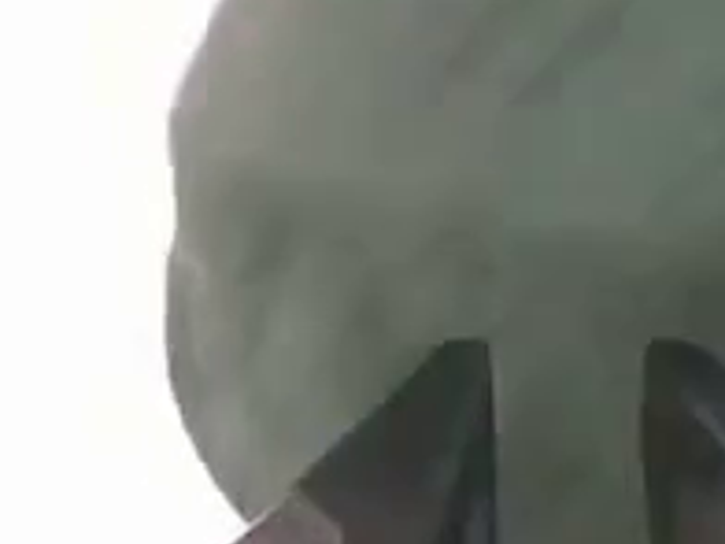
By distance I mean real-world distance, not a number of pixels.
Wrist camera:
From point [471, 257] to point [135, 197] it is 6.3 cm.
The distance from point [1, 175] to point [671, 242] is 9.7 cm.
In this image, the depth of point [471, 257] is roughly 11.7 cm.
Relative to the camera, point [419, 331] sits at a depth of 12.0 cm.
